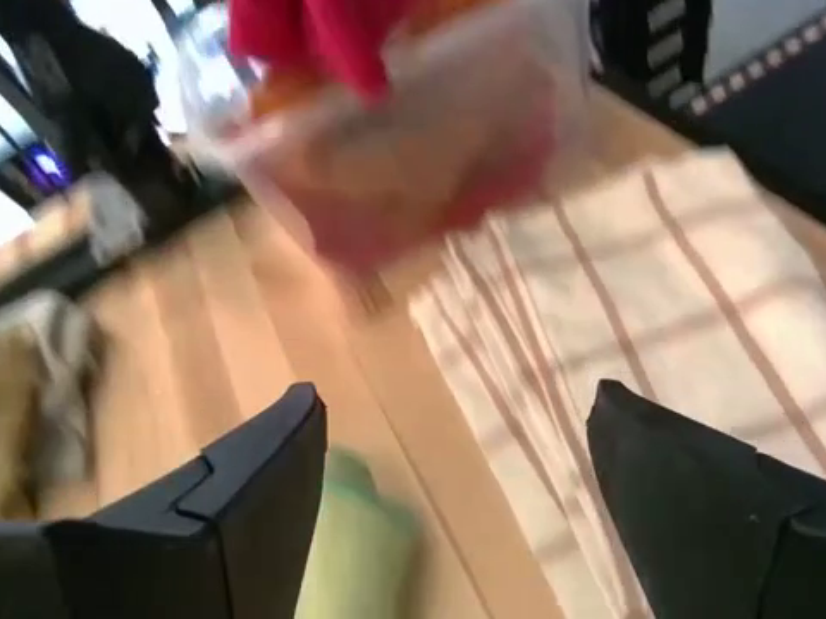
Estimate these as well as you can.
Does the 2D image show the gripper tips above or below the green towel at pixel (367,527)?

Above.

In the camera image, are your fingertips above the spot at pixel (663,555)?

Yep.

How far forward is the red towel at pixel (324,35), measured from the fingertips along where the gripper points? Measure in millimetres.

Roughly 192 mm.

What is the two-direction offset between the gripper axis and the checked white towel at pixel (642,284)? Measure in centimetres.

12.7 cm right, 3.7 cm down.

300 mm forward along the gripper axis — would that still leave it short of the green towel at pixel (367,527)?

Nope.

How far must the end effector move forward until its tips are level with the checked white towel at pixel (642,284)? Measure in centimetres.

Roughly 21.2 cm.

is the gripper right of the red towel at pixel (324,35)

Yep.

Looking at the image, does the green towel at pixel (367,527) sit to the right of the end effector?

Nope.

